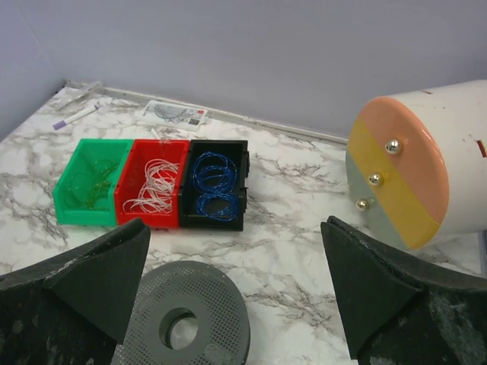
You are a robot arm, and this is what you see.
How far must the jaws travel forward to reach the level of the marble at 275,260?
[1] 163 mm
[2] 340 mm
[1]
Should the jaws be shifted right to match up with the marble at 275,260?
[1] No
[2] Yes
[2]
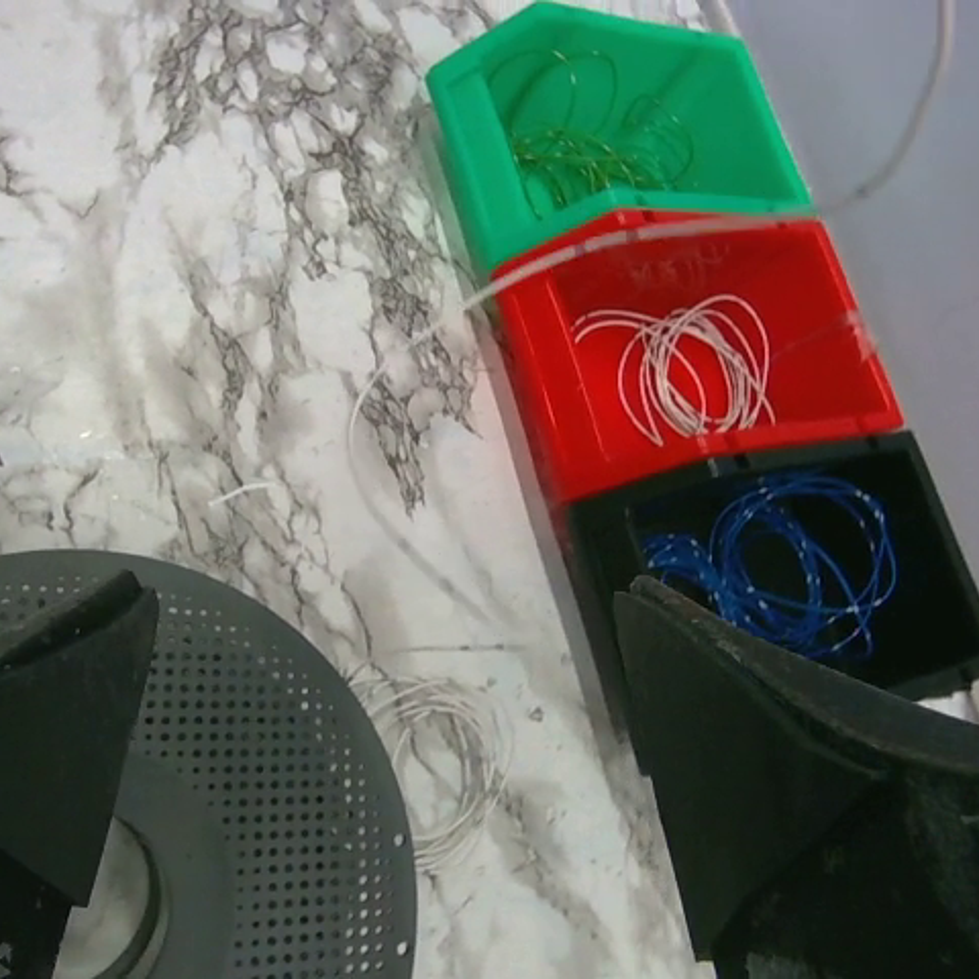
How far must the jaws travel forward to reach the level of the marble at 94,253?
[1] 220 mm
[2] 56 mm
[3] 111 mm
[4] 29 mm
[1]
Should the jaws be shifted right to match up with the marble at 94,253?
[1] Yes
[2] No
[2]
